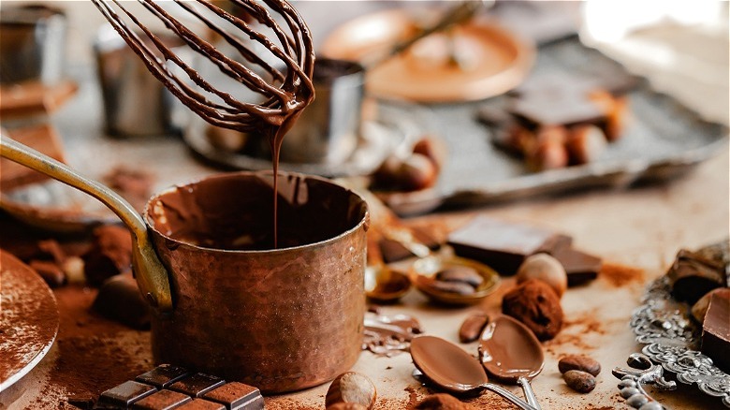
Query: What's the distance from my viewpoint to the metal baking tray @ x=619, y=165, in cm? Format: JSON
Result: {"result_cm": 84.9}
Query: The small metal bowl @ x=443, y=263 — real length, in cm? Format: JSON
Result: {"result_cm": 5.2}
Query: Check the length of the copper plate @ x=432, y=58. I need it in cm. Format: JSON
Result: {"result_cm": 17.3}
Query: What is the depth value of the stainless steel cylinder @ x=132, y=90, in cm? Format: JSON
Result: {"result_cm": 90.4}
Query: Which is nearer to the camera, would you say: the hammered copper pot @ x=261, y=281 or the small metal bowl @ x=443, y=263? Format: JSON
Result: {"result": "hammered copper pot"}
